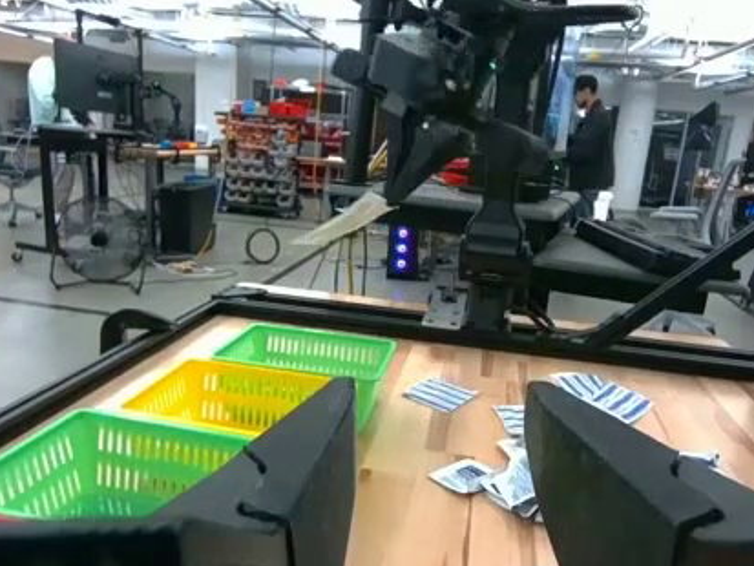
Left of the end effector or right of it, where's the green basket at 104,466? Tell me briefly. The green basket at 104,466 lies to the gripper's left.
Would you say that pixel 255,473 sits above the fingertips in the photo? No.
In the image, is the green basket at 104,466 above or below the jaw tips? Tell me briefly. In the image, the green basket at 104,466 is below the jaw tips.
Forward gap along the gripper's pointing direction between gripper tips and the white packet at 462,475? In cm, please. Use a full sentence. In the gripper's forward direction, the gap from the tips to the white packet at 462,475 measures 27.7 cm.
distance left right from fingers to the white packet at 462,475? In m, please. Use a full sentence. To be in line with the white packet at 462,475, the fingertips should slide 0.042 m right.
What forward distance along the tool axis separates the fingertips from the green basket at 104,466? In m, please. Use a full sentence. Ignoring sideways offset, the green basket at 104,466 is ahead of the fingertips along the approach axis by 0.223 m.
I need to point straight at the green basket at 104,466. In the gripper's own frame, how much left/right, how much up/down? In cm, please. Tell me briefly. Shift 19.7 cm left and 17.9 cm down.
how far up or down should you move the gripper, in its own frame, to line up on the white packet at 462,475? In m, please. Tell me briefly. Go 0.226 m down.
